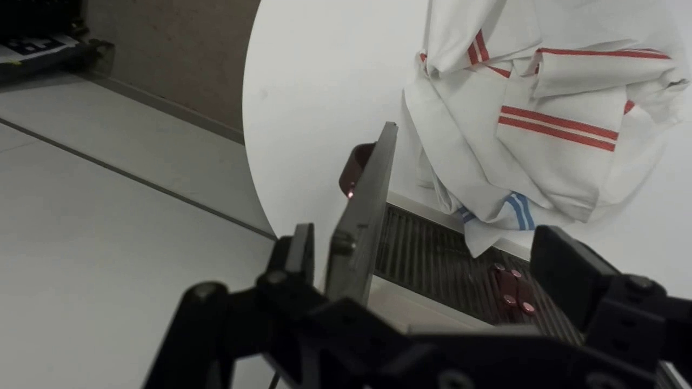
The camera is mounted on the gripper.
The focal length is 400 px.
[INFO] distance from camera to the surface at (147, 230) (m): 0.88
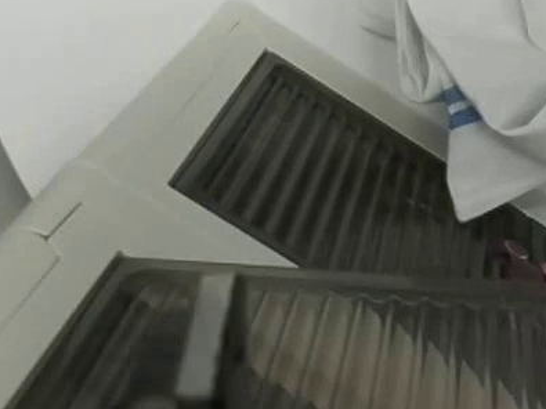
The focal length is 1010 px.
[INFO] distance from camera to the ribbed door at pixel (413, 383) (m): 0.42
